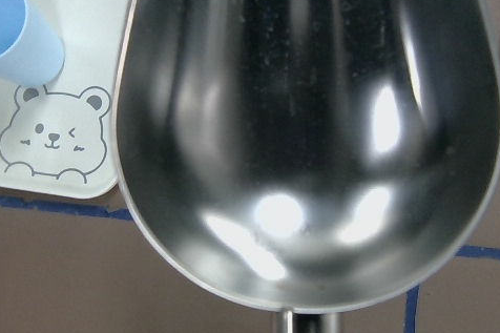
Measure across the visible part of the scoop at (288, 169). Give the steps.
Actual span ~ 11.8 cm
Endpoints: (119, 169), (498, 169)
Span in pixels = 498 - 119 = 379 px
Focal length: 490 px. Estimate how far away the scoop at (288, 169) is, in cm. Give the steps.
Depth = focal length * actual span / span in pixels = 490 * 11.8 / 379 = 15.3 cm
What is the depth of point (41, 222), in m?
0.427
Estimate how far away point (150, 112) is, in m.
0.158
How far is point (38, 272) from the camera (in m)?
0.419
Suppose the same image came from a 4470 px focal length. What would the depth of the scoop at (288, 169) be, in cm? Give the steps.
Depth = focal length * actual span / span in pixels = 4470 * 11.8 / 379 = 139.2 cm
